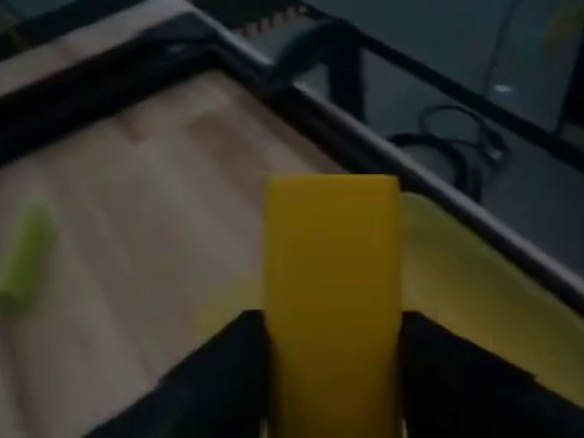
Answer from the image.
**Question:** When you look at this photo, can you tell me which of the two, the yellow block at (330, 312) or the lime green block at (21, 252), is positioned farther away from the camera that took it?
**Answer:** lime green block

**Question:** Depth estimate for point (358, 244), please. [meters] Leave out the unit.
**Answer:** 0.10

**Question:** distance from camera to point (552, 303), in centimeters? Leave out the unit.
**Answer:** 22

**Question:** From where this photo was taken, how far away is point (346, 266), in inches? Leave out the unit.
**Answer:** 4

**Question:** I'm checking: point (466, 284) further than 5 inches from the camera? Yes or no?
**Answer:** yes

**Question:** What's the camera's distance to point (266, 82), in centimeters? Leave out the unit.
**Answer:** 43

